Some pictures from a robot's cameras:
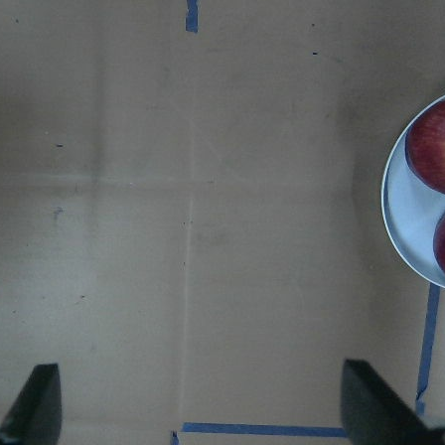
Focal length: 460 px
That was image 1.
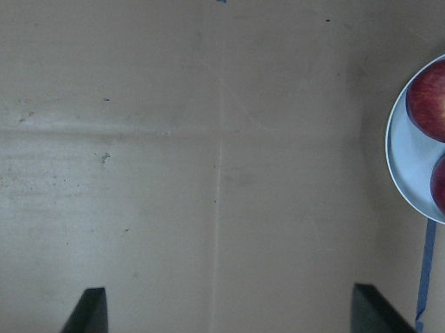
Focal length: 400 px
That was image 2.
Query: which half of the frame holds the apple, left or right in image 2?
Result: right
